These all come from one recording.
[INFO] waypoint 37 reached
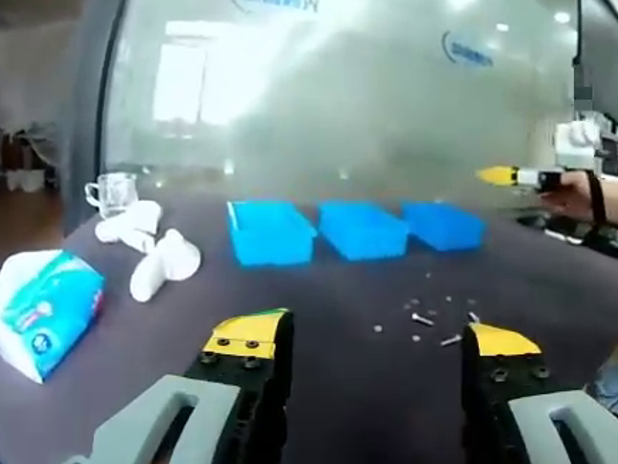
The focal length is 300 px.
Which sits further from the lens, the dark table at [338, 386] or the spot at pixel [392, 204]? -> the spot at pixel [392, 204]
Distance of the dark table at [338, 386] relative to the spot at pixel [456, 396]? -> 9.9cm
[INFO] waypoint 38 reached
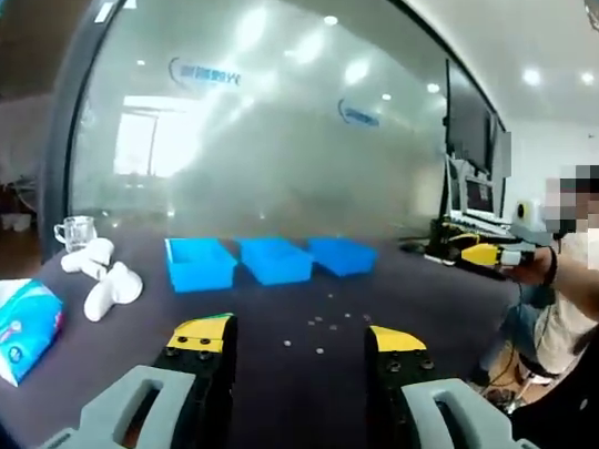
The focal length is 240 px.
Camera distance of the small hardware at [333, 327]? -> 32.0cm
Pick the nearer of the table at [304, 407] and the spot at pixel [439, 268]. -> the table at [304, 407]
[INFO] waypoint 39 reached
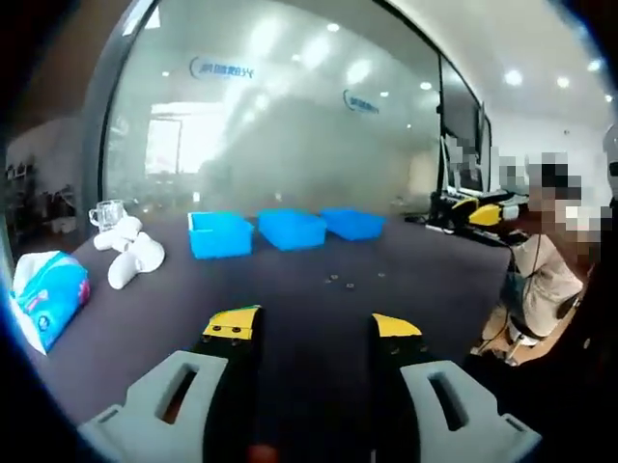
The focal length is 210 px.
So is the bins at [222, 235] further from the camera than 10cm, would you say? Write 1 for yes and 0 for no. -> 1
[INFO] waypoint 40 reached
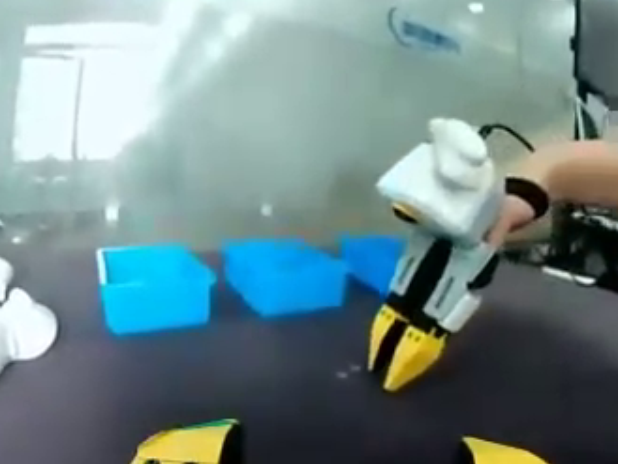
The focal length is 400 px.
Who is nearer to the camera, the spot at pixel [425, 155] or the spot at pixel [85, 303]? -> the spot at pixel [425, 155]
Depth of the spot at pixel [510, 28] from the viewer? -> 102.5cm
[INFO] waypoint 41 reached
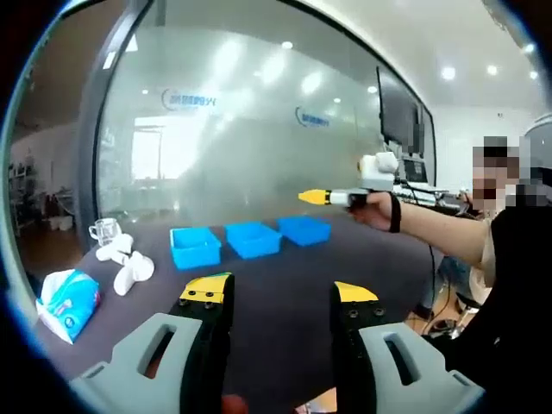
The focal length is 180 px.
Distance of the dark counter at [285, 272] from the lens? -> 38.1cm
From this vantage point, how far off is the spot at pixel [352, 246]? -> 52.4cm
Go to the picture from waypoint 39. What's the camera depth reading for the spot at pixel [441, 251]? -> 45.1cm
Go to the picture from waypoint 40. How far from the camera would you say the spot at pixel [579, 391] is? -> 27.5cm
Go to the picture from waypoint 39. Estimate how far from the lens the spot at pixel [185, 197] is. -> 57.4cm
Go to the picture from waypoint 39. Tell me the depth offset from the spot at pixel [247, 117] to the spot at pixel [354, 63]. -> 14.9cm
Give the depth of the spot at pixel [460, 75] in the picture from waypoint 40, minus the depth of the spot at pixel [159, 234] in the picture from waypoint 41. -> 41.8cm
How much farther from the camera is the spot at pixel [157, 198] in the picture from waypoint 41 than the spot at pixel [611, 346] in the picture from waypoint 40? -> 23.8cm
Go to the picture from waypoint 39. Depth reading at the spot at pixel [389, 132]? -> 98.3cm
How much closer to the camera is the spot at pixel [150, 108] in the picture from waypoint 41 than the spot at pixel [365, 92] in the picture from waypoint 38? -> 37.0cm
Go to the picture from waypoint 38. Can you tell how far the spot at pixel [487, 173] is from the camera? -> 99.7cm
